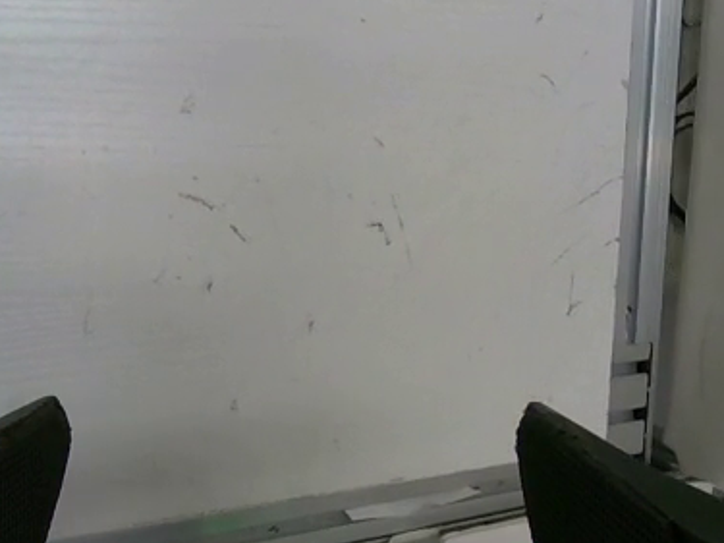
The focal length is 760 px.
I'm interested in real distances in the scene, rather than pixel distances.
Input: What is the distance between pixel (611, 449) and pixel (101, 470), measured point to point? Round it. Use a full sentence.
Output: Pixel (101, 470) lies at a distance from pixel (611, 449) of about 25 cm.
Input: Estimate the distance from the camera to pixel (491, 269). Round it. Use a full sentence.
Output: The z-distance from the camera to pixel (491, 269) is 39 cm.
Input: What's the camera's distance to pixel (493, 341)? Round it. Use a full sentence.
Output: Pixel (493, 341) has a depth from the camera of 39 cm.
Input: Depth to pixel (636, 234), please. Round it. Use a full sentence.
Output: The depth of pixel (636, 234) is 46 cm.
Input: Estimate the camera's range to pixel (589, 534). Round it. Use a full sentence.
Output: Pixel (589, 534) has a depth from the camera of 11 cm.
Input: Which sits further from the lens, pixel (354, 113) or pixel (611, 449)? Use a full sentence.
Output: Measured from the camera, the farther of pixel (611, 449) and pixel (354, 113) is pixel (354, 113).
